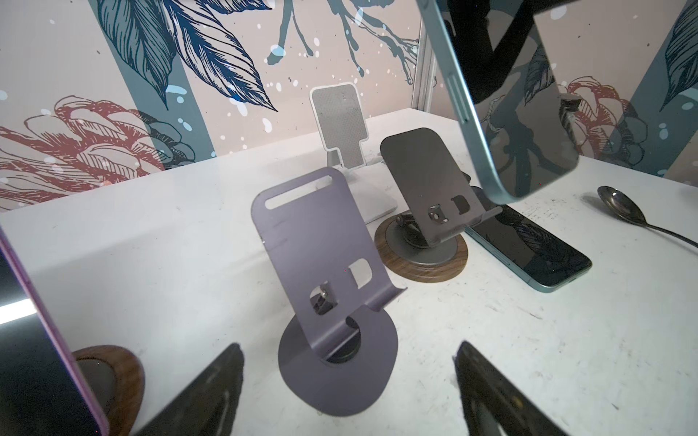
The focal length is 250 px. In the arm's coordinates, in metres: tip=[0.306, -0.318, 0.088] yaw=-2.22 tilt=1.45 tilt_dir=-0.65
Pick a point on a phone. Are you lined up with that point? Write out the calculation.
Phone: pixel (510, 105)
Going straight down, the gripper lands at: (349, 432)
Gap right in the image ≈ 0.065 m
Gap up in the image ≈ 0.050 m
Image right, in the arm's axes = (cos(yaw), sin(yaw)) = (cos(-2.22), sin(-2.22)) = (-0.605, -0.797)
Image up, in the arm's axes = (-sin(yaw), cos(yaw)) = (0.797, -0.605)
Move = gap right * image right + gap up * image up = 0.065 * (-0.605, -0.797) + 0.050 * (0.797, -0.605) = (0.001, -0.082) m
Target = tip + move = (0.306, -0.318) + (0.001, -0.082) = (0.307, -0.400) m
Length of the move = sqrt(0.001^2 + (-0.082)^2) = 0.082 m
Lined up (within 0.02 m)? 0.082 >= 0.02, so no
